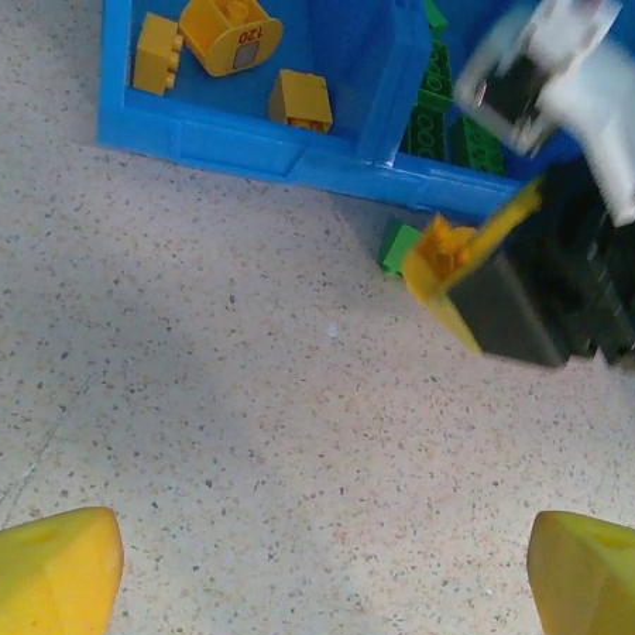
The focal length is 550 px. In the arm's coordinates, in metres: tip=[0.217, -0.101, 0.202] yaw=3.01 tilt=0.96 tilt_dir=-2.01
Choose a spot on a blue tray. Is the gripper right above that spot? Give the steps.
Blue tray: pixel (367, 45)
Spot straight below the gripper: (166, 566)
Offset right in the picture ≈ 0.070 m
Offset up in the picture ≈ 0.281 m
Picture right, in the arm's axes = (cos(yaw), sin(yaw)) = (cos(3.01), sin(3.01)) = (-0.991, 0.131)
Picture up, in the arm's axes = (-sin(yaw), cos(yaw)) = (-0.131, -0.991)
Move = offset right × picture right + offset up × picture up = 0.070 × (-0.991, 0.131) + 0.281 × (-0.131, -0.991) = (-0.106, -0.269) m
New position = tip + move = (0.217, -0.101) + (-0.106, -0.269) = (0.111, -0.370) m
Distance to move = √((-0.106)² + (-0.269)²) = 0.289 m
Lined up (within 0.02 m)? 0.289 ≥ 0.02, so no
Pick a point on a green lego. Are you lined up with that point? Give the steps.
Green lego: pixel (395, 236)
Spot straight below the gripper: (166, 566)
Offset right in the picture ≈ 0.118 m
Offset up in the picture ≈ 0.199 m
Picture right, in the arm's axes = (cos(yaw), sin(yaw)) = (cos(3.01), sin(3.01)) = (-0.991, 0.131)
Picture up, in the arm's axes = (-sin(yaw), cos(yaw)) = (-0.131, -0.991)
Move = offset right × picture right + offset up × picture up = 0.118 × (-0.991, 0.131) + 0.199 × (-0.131, -0.991) = (-0.143, -0.182) m
New position = tip + move = (0.217, -0.101) + (-0.143, -0.182) = (0.074, -0.283) m
Distance to move = √((-0.143)² + (-0.182)²) = 0.231 m
Lined up (within 0.02 m)? 0.231 ≥ 0.02, so no
